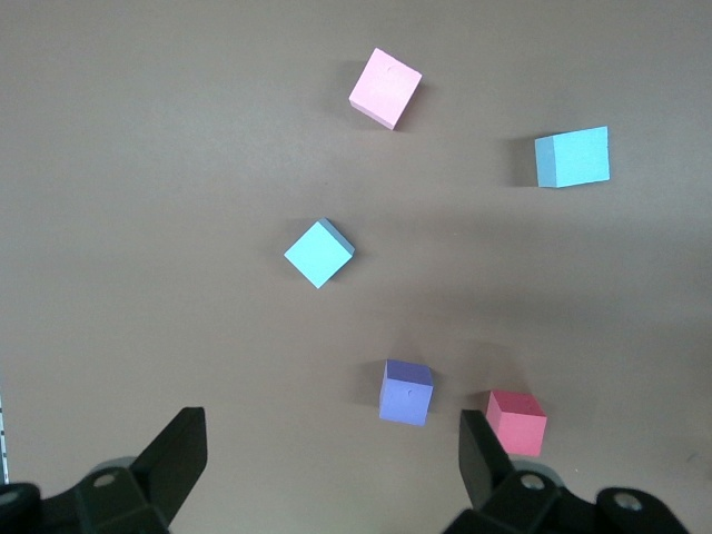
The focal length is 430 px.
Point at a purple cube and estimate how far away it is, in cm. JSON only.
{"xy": [406, 389], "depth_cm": 56.1}
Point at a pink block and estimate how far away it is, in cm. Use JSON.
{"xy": [386, 83], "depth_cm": 48.3}
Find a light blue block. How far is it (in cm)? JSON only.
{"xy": [323, 250], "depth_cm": 52.5}
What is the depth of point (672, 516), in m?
0.093
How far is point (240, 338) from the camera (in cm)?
62.0
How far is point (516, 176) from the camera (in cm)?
55.3
